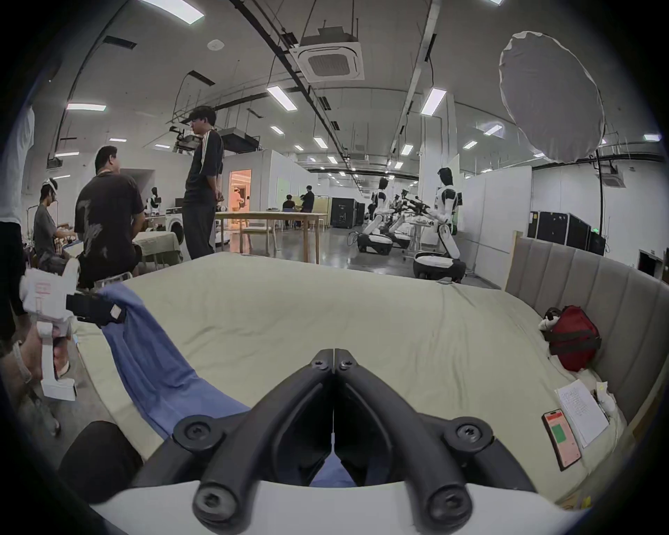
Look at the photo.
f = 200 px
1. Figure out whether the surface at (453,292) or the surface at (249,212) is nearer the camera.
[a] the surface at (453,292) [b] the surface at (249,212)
a
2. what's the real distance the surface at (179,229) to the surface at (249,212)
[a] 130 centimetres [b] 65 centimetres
a
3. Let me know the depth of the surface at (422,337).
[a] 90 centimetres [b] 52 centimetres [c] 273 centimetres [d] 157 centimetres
b
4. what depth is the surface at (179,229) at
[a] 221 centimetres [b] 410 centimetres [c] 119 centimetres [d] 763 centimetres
a
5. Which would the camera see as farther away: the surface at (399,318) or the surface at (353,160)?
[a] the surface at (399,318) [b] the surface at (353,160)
b
